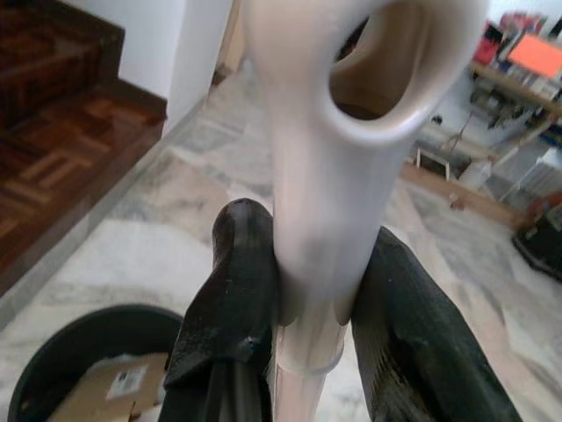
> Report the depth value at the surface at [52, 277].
The camera is 863mm from the surface at [52, 277].
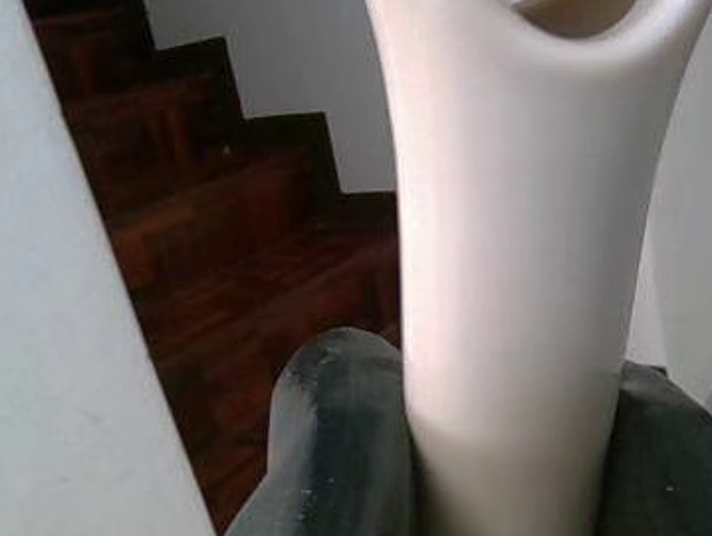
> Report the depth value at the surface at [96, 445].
The camera is 540mm from the surface at [96, 445].
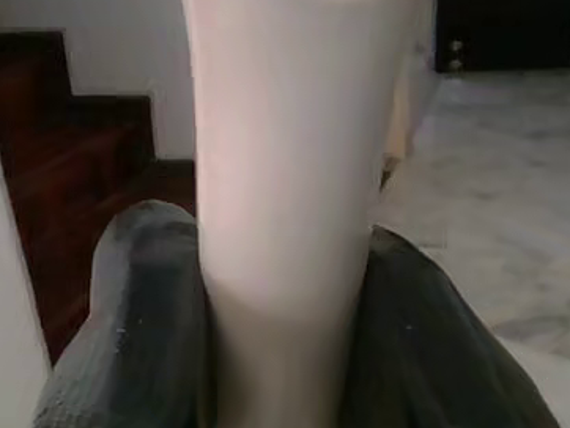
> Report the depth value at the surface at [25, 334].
The camera is 621mm from the surface at [25, 334].
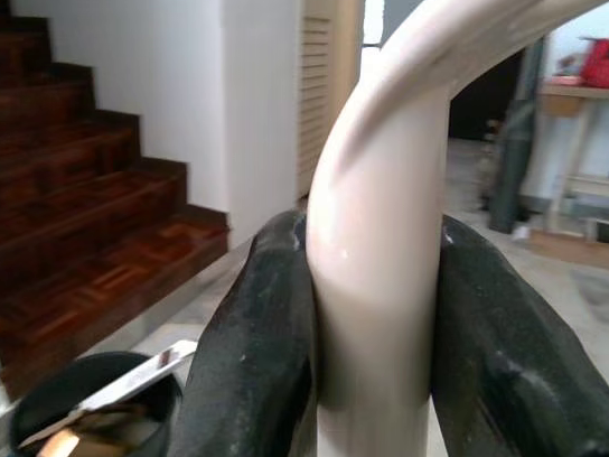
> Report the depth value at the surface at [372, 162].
The camera is 62mm from the surface at [372, 162].
